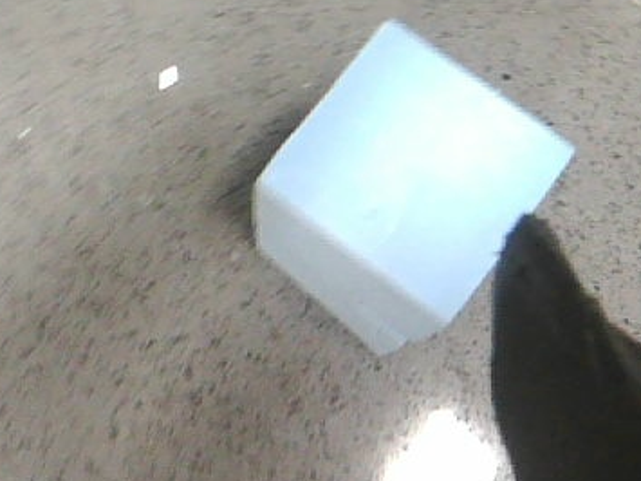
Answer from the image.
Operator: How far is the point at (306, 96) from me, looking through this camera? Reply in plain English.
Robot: Close to 35.2 cm.
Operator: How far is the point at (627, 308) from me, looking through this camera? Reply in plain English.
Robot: Close to 34.4 cm.
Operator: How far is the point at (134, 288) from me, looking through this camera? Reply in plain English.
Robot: Close to 33.3 cm.
